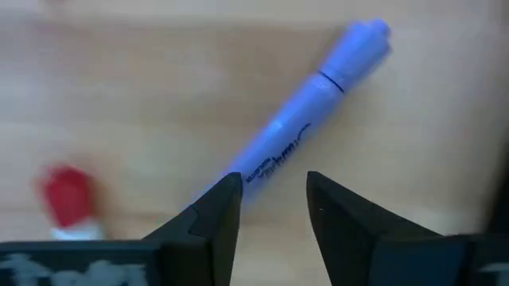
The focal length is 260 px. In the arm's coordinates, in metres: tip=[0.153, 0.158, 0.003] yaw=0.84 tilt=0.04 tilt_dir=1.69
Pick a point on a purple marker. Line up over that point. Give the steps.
Purple marker: at (359, 52)
Spot straight below the gripper: (277, 183)
Offset right in the picture: about 0.028 m
Offset up in the picture: about 0.053 m
Picture right, in the arm's axes = (cos(yaw), sin(yaw)) = (cos(0.84), sin(0.84)) = (0.667, 0.745)
Picture up, in the arm's axes = (-sin(yaw), cos(yaw)) = (-0.745, 0.667)
Move = offset right * picture right + offset up * picture up = 0.028 * (0.667, 0.745) + 0.053 * (-0.745, 0.667) = (-0.021, 0.056) m
Goal = tip + move = (0.153, 0.158) + (-0.021, 0.056) = (0.132, 0.214) m
Distance to move = sqrt((-0.021)^2 + 0.056^2) = 0.060 m
Already lined up (within 0.02 m)? 0.060 >= 0.02, so no
